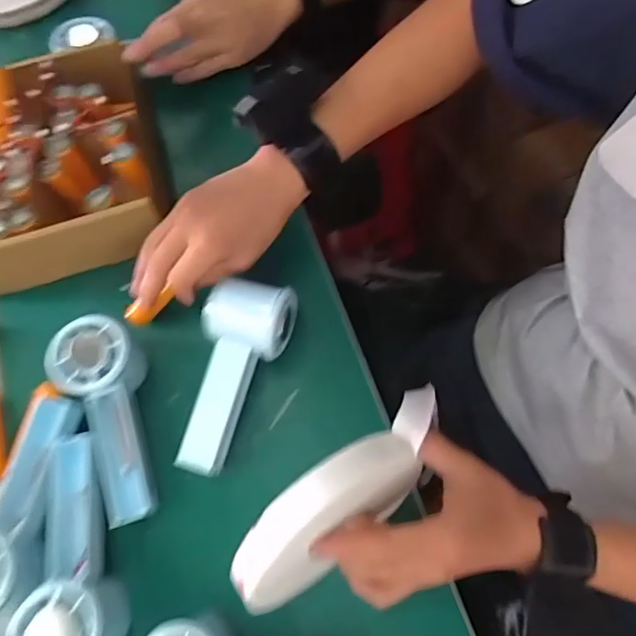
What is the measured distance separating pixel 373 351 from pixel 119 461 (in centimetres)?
86.7

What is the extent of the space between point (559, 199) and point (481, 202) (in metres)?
0.259

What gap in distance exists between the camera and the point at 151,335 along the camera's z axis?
1.427ft

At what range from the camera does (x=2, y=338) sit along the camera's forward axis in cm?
45.8

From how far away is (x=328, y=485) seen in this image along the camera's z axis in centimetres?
26.1

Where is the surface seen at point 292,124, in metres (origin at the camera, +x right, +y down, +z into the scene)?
(-0.019, -0.144, 0.377)

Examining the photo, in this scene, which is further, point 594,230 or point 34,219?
point 34,219

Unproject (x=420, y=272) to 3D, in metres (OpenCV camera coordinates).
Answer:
(0.256, -0.113, 1.256)

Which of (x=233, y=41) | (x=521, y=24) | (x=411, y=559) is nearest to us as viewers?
(x=411, y=559)

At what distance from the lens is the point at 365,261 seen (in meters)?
1.239

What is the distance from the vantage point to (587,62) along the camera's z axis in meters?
0.329

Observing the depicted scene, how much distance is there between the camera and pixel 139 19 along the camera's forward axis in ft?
2.165

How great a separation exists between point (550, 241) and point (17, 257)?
0.711 metres

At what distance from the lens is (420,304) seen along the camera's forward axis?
4.050 ft

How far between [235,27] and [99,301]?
301 mm

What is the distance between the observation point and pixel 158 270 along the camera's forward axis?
1.262ft

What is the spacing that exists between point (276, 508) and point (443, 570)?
12.0 centimetres

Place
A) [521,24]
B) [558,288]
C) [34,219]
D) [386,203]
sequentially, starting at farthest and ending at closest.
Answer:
[386,203], [558,288], [34,219], [521,24]

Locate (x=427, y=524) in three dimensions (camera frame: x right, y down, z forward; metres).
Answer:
(0.064, 0.121, 0.297)

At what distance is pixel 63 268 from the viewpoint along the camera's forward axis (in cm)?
45.3

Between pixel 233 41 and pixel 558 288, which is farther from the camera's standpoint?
pixel 233 41

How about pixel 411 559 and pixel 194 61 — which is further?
pixel 194 61

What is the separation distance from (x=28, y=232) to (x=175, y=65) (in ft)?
0.712
